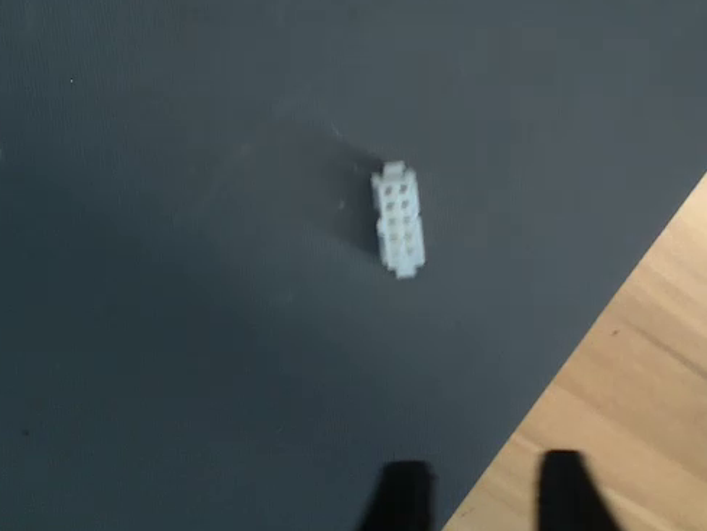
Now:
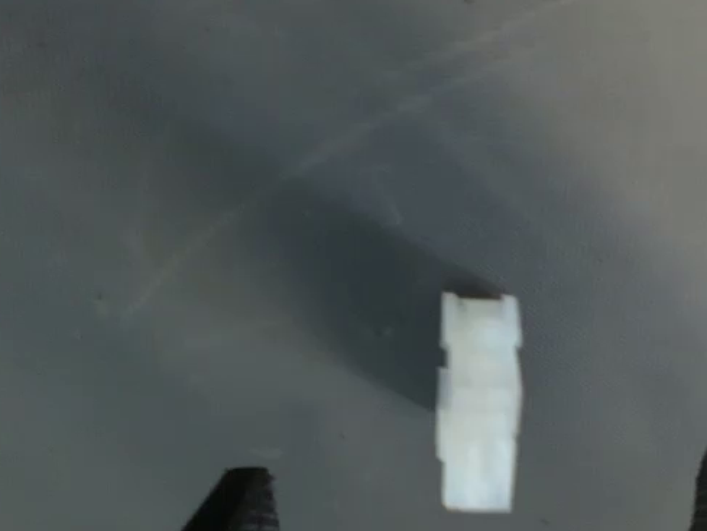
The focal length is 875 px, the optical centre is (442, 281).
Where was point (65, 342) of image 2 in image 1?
[156, 241]
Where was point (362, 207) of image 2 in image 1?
[318, 128]
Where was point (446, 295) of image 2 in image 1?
[372, 174]
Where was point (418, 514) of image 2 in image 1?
[381, 330]
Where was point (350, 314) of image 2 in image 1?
[320, 196]
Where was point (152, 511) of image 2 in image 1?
[215, 357]
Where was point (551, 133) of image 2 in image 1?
[411, 70]
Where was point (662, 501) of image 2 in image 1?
[525, 293]
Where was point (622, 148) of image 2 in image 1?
[449, 72]
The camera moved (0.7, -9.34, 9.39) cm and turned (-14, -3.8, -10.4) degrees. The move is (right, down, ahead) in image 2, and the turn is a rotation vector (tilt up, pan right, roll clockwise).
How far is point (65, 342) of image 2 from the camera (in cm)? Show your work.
In image 1: (156, 241)
Lens distortion: small
Without the rotation = (156, 241) rotated by (14, 3.8, 10.4) degrees = (239, -25)
Shift in y = -25 − 342 = -367 px
Pixels from centre = -25 − 281 = -306 px
Depth = (focal length × move down − pixels from centre × move ahead) / shift = (875 × (-9.34) − (-306) × 9.39) / (-367) = (-8172.5 − (-2873.34)) / (-367) = -5299.16 / (-367) = 14.4 cm
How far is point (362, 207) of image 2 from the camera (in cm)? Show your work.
In image 1: (318, 128)
Lens distortion: small
Without the rotation = (318, 128) rotated by (14, 3.8, 10.4) degrees = (421, -121)
Shift in y = -121 − 207 = -328 px
Pixels from centre = -121 − 281 = -402 px
Depth = (focal length × move down − pixels from centre × move ahead) / shift = (875 × (-9.34) − (-402) × 9.39) / (-328) = (-8172.5 − (-3774.78)) / (-328) = -4397.72 / (-328) = 13.4 cm
